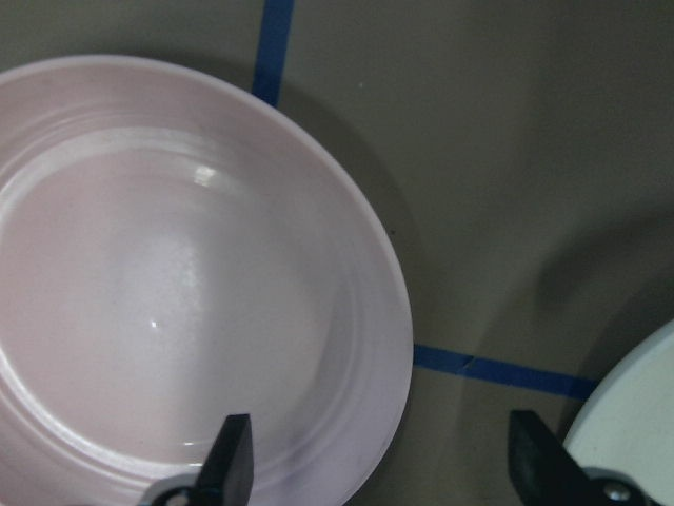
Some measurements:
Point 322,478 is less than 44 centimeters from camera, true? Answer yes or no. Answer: Yes
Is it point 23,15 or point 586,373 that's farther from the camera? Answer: point 586,373
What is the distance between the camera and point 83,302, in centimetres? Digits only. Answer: 19.6
